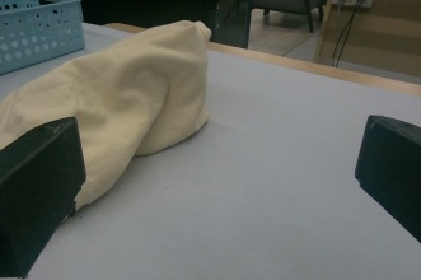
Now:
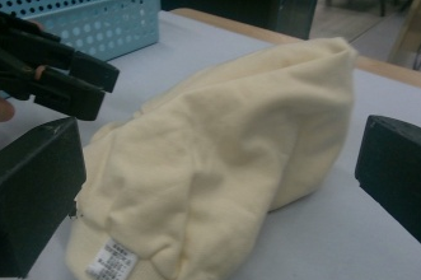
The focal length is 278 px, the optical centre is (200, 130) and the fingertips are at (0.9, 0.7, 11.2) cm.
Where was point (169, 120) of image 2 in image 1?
[60, 77]
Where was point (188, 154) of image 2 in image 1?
[74, 99]
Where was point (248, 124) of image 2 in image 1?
[121, 77]
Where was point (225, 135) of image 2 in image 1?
[106, 88]
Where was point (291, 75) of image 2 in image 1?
[151, 42]
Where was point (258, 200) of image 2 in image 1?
[132, 131]
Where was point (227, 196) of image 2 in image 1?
[108, 130]
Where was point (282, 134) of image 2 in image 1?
[151, 86]
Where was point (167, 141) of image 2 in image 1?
[57, 91]
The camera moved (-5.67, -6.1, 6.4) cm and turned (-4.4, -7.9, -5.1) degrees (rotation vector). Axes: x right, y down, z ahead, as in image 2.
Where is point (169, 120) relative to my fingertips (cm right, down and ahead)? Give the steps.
Match in image 1: (60, 77)
Lens distortion: small
Corrected for the turn = (60, 77) rotated by (4.4, 7.9, 5.1) degrees = (109, 48)
Disparity in y = 48 - 120 = -72 px
Pixels from centre = 48 - 130 = -82 px
Depth = (focal length × move down - pixels from centre × move ahead) / disparity = (278 × (-6.1) - (-82) × 6.4) / (-72) = (-1695.8 - (-524.8)) / (-72) = -1171 / (-72) = 16.3 cm
Right of the camera = (x - centre x) × depth / focal length = (169 - 200) × 16.3 / 278 = -1.8 cm
Down from the camera = (y - centre y) × depth / focal length = (120 - 130) × 16.3 / 278 = -0.6 cm
Offset = (right, down, depth) - fingertips = (-1.8, -0.6, 16.3) - (0.9, 0.7, 11.2) = (-2.7, -1.3, 5.1) cm
Between the fingers? no
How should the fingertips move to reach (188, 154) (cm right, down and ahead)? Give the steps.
Match in image 1: (74, 99)
Lens distortion: small
Corrected for the turn = (74, 99) rotated by (4.4, 7.9, 5.1) degrees = (120, 70)
Disparity in y = 70 - 154 = -84 px
Pixels from centre = 70 - 130 = -60 px
Depth = (focal length × move down - pixels from centre × move ahead) / disparity = (278 × (-6.1) - (-60) × 6.4) / (-84) = (-1695.8 - (-384)) / (-84) = -1311.8 / (-84) = 15.6 cm
Right of the camera = (x - centre x) × depth / focal length = (188 - 200) × 15.6 / 278 = -0.7 cm
Down from the camera = (y - centre y) × depth / focal length = (154 - 130) × 15.6 / 278 = 1.3 cm
Offset = (right, down, depth) - fingertips = (-0.7, 1.3, 15.6) - (0.9, 0.7, 11.2) = (-1.6, 0.6, 4.4) cm
Between the fingers? no
